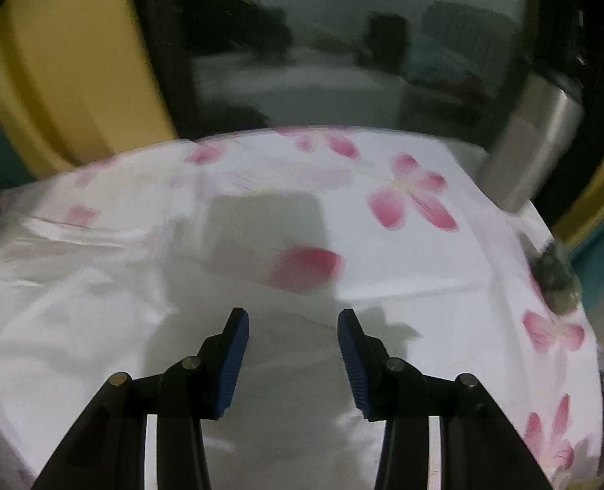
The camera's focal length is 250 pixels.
Question: The white pink-flowered cloth at pixel (411,243) is how far from the camera?
Answer: About 0.177 m

Question: Depth estimate for the spot at pixel (202,110), please.
Answer: About 0.377 m

Question: Find the depth of the spot at pixel (125,178).
Answer: About 0.242 m

Question: The spot at pixel (400,102) or the spot at pixel (161,292), which one's closer?
Answer: The spot at pixel (161,292)

Question: Is the spot at pixel (311,68) less than 0.2 m from the camera? (yes/no)
Answer: No

Question: Verify: the spot at pixel (367,171) has smaller depth from the camera than the spot at pixel (185,53). (yes/no)
Answer: Yes

Question: The spot at pixel (400,102) and the spot at pixel (125,178): distance?
Answer: About 0.543 m

